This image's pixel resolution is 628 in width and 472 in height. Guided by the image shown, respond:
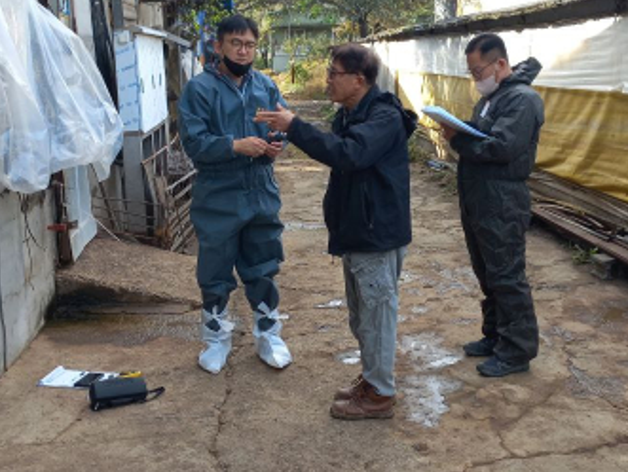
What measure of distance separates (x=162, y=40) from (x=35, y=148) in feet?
13.6

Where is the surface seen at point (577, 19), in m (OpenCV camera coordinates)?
(2.60, -2.13, 6.81)

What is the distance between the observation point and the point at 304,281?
590 cm

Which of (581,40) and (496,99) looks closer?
(496,99)

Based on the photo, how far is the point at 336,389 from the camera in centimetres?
389

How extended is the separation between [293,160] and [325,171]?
61.0 inches

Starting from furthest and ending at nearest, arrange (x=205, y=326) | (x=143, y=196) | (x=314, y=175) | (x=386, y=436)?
(x=314, y=175)
(x=143, y=196)
(x=205, y=326)
(x=386, y=436)

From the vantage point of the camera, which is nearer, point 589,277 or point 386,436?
point 386,436

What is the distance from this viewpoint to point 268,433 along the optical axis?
345cm

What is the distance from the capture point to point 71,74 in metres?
3.82

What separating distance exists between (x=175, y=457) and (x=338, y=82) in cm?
184

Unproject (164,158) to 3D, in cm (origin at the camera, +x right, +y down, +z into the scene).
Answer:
(-156, -82, 737)

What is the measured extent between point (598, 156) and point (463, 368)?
11.0 feet

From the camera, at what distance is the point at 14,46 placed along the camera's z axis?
3224mm

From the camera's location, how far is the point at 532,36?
25.8 ft

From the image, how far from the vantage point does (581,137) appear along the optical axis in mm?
6810

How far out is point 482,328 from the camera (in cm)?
437

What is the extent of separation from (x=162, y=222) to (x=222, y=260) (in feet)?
9.06

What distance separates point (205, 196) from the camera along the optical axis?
3.85 m

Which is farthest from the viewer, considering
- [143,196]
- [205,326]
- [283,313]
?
[143,196]

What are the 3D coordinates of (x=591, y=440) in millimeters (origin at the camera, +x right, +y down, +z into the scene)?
(1274, 937, 3308)

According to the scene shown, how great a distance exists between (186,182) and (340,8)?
1879cm

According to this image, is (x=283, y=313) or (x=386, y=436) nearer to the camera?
(x=386, y=436)
